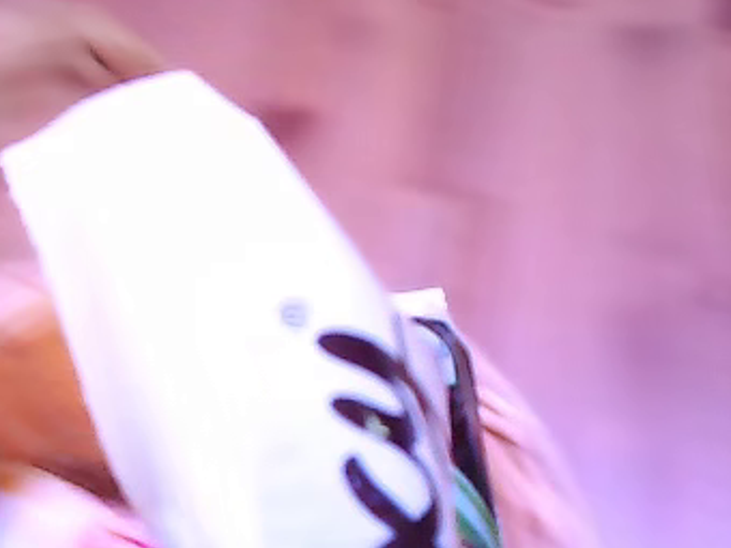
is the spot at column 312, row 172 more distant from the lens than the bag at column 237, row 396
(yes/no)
yes
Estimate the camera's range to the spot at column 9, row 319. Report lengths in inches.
9.7in
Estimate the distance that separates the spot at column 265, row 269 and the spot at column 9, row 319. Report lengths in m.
0.181m
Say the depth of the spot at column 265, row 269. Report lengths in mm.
88mm
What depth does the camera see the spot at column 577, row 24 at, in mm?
507mm
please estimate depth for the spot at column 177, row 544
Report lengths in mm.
81mm
